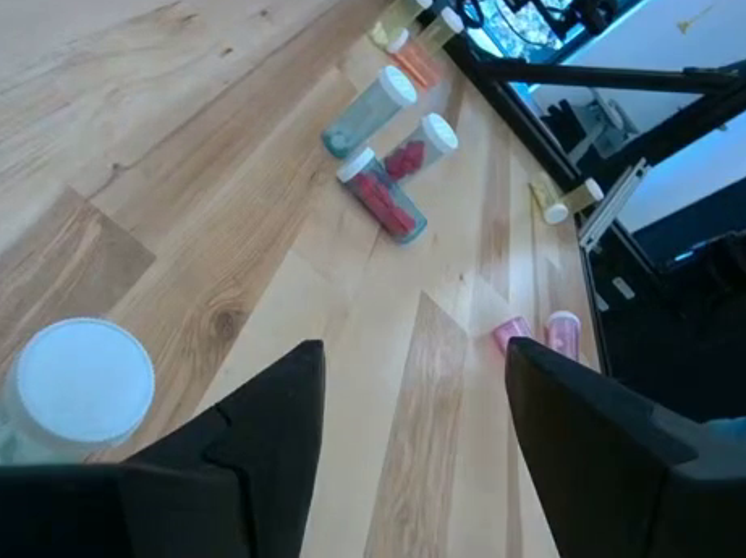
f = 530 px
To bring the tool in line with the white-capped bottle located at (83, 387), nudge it left.
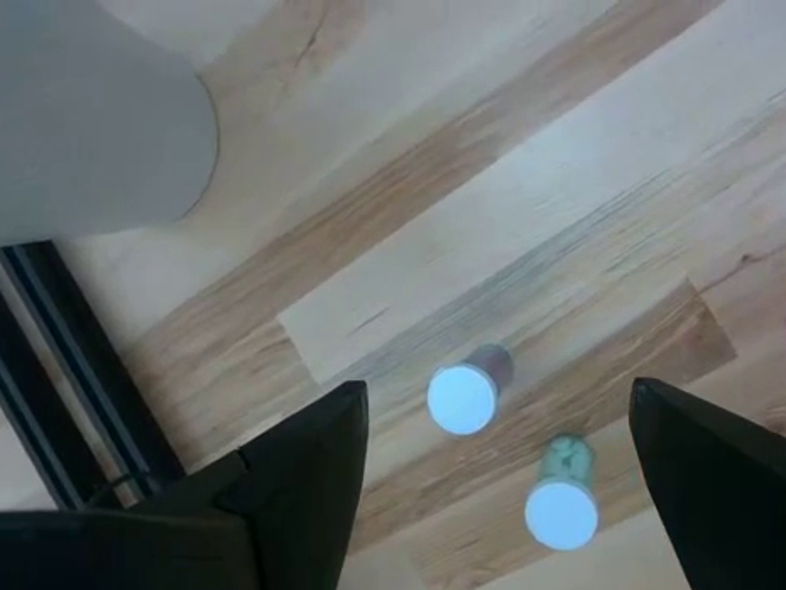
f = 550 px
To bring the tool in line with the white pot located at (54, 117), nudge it left.
